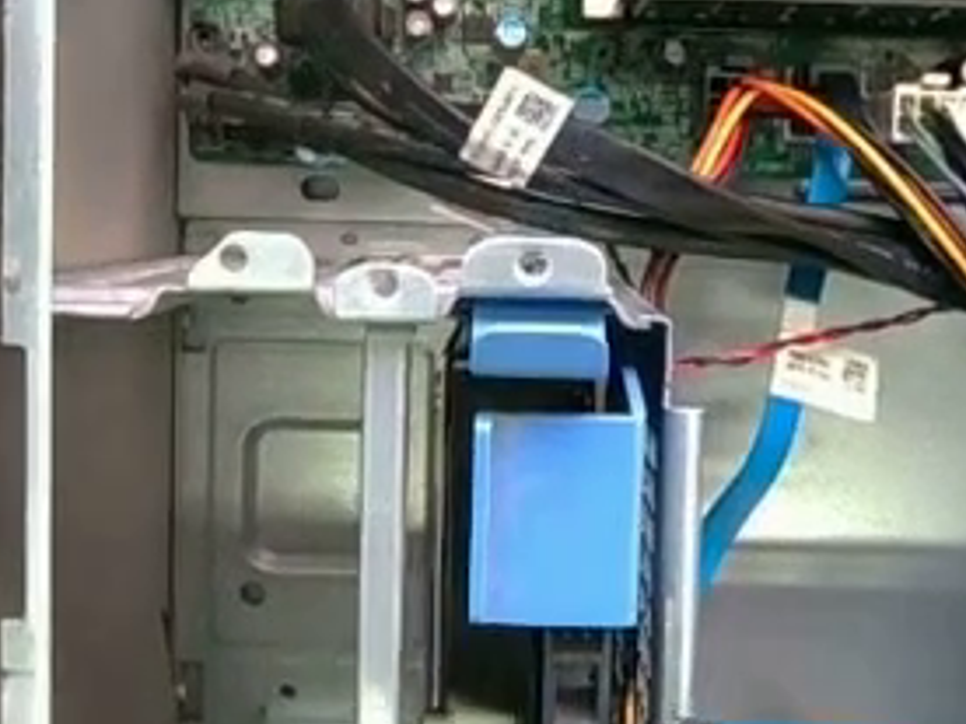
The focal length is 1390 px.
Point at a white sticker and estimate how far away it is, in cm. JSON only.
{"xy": [512, 134], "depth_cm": 23.6}
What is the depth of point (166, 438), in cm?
31.2
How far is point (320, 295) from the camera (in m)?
0.167
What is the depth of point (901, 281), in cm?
25.7
